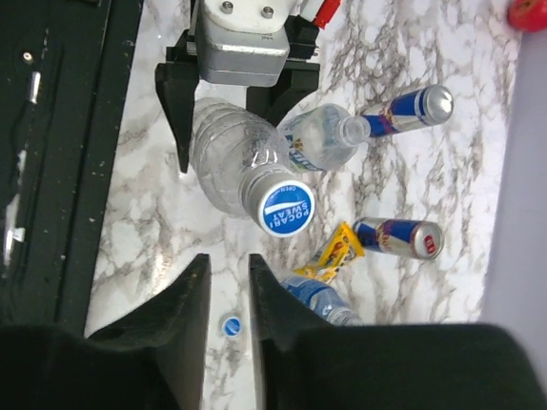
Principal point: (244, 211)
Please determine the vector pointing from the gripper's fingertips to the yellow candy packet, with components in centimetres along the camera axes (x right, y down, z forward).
(15.4, 3.6, 41.5)
